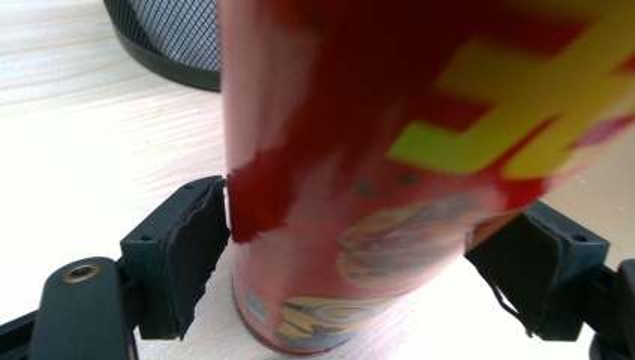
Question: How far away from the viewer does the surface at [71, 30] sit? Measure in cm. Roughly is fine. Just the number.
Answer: 24

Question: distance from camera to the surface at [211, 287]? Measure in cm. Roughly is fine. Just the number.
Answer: 15

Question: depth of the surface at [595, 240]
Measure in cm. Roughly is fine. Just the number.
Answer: 6

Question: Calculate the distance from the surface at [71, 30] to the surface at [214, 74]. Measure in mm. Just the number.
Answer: 123

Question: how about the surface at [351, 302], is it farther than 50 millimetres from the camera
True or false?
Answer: True

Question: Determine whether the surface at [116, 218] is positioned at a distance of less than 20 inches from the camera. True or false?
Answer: True

